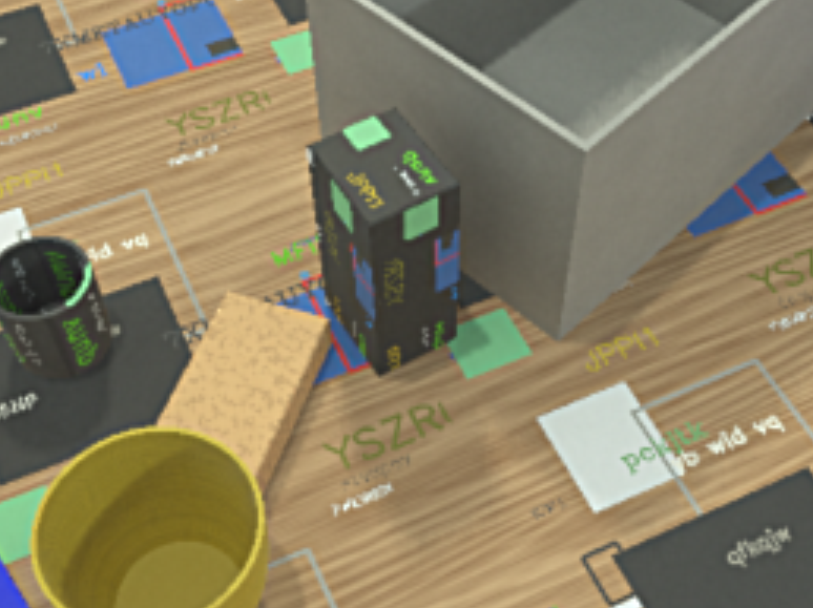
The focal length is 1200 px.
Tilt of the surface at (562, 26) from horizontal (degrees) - 0°
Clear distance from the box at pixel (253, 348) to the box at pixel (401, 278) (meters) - 0.007 m
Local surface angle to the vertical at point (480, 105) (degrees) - 1°
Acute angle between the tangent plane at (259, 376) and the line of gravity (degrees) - 90°
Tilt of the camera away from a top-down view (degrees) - 37°
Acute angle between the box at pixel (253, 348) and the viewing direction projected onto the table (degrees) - 20°
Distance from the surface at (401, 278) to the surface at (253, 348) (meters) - 0.065 m
